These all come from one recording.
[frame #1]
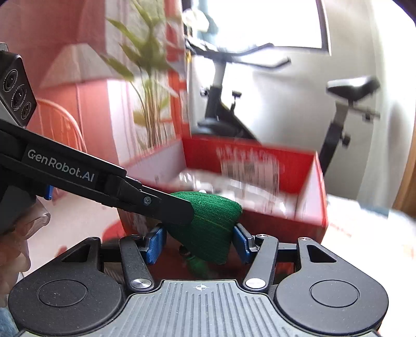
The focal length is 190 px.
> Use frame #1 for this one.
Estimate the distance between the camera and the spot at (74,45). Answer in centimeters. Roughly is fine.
36
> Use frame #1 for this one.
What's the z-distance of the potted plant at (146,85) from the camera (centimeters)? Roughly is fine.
63
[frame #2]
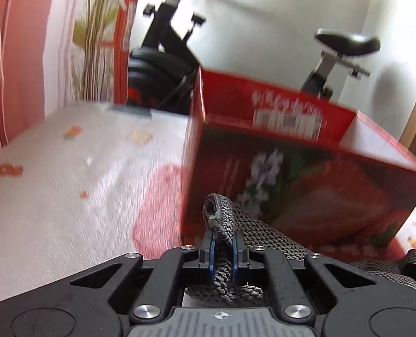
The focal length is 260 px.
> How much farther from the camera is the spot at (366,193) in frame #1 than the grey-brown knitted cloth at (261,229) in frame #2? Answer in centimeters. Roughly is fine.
55
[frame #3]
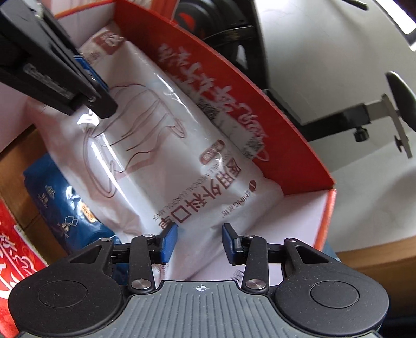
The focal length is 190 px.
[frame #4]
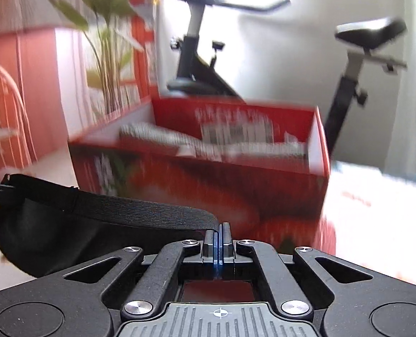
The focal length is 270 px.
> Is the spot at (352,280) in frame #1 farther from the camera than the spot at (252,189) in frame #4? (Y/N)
N
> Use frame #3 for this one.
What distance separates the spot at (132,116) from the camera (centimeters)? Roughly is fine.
15
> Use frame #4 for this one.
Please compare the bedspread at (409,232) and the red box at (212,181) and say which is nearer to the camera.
red box
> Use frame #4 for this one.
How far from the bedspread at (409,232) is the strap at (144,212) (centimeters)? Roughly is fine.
36
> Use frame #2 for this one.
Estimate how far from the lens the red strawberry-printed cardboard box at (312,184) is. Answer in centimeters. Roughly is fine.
23
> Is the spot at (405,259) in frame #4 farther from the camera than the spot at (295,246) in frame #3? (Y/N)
Y
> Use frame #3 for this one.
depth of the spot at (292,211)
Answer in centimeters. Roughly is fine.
17
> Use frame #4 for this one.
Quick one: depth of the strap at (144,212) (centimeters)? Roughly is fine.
17
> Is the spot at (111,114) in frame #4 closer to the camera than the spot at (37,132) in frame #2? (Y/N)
N
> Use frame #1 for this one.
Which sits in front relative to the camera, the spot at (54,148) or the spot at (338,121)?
spot at (54,148)
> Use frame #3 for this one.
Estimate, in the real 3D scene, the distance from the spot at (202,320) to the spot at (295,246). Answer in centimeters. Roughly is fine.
7
